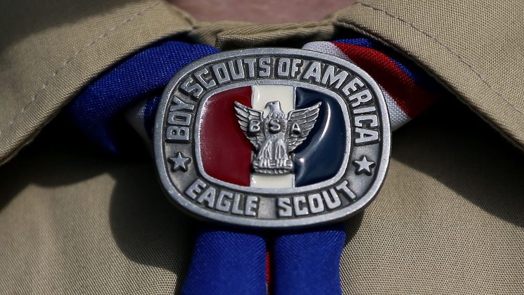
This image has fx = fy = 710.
Input: Give the 3D distance separating the eagle emblem near (275, 134) and the surface at (143, 65).
A) 0.5 in
B) 1.0 in
C) 0.2 in
D) 0.1 in
Output: B) 1.0 in
Input: Tell me if the eagle wing near (301, 124) is beyond 10 in from the camera.
A) Yes
B) No
Output: B) No
Input: Say the depth of the metal medallion near (271, 138).
A) 4.5 in
B) 8.2 in
C) 2.5 in
Output: A) 4.5 in
Input: what is distance of the eagle emblem near (275, 134) to the camera
A) 15.4 in
B) 2.4 in
C) 4.5 in
D) 8.4 in
Output: C) 4.5 in
Input: depth of the blue enamel stripe near (320, 140)
A) 4.5 in
B) 9.0 in
Output: A) 4.5 in
Input: Range to the white enamel stripe near (286, 107)?
A) 4.6 in
B) 3.1 in
C) 6.8 in
Output: A) 4.6 in
